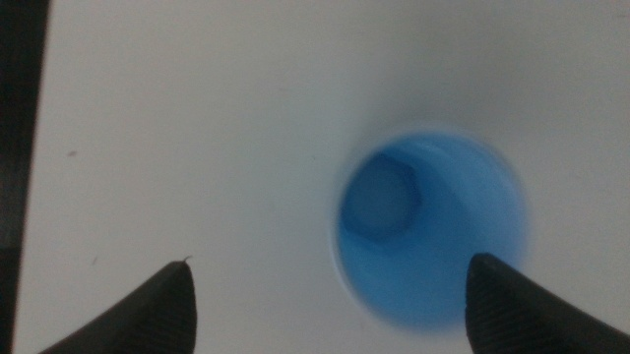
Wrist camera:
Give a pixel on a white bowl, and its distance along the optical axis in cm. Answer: I don't see the white bowl anywhere in the frame.
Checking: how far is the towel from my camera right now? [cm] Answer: I don't see the towel anywhere in the frame.
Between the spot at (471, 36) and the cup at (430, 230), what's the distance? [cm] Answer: around 10.2 cm
